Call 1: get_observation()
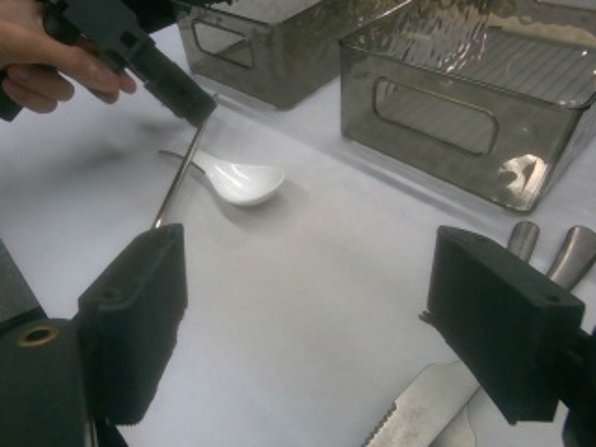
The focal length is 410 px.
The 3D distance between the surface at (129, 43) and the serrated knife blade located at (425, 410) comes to 26.5 centimetres.
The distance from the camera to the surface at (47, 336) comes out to 5.9 centimetres.
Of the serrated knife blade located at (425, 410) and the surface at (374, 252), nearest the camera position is the serrated knife blade located at (425, 410).
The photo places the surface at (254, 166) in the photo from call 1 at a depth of 29.6 centimetres.
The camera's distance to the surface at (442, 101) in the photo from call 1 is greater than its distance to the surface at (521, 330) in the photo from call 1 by 17.3 centimetres.
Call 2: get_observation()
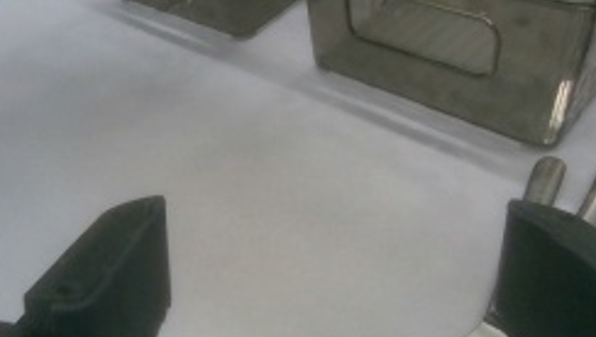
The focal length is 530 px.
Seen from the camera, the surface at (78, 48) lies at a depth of 39.2 centimetres.
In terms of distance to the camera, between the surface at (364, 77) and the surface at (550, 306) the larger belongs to the surface at (364, 77).
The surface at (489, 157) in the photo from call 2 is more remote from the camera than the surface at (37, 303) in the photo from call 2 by 19.8 centimetres.
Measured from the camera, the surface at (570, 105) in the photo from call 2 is 24.6 centimetres away.
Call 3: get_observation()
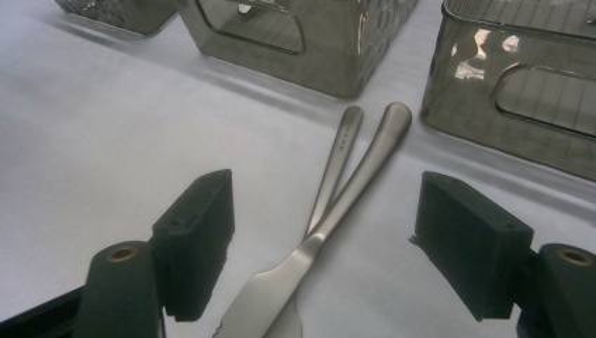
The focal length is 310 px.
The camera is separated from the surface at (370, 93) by 21.4 centimetres.
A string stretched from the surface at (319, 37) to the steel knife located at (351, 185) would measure 8.7 centimetres.
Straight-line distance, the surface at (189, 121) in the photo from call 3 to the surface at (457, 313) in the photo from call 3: 20.5 centimetres.
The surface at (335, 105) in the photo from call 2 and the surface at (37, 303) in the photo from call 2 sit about 25.3 centimetres from each other.
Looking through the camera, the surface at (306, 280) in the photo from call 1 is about 23.7 centimetres away.
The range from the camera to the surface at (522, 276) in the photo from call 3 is 6.7 centimetres.
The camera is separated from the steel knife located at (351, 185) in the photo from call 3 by 17.4 centimetres.
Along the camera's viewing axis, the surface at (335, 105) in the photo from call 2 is 30.6 centimetres out.
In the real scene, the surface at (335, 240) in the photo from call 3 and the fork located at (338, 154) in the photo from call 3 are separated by 5.4 centimetres, point to point.
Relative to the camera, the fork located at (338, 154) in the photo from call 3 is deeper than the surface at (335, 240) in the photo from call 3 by 2.6 centimetres.
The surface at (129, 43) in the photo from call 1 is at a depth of 25.3 centimetres.
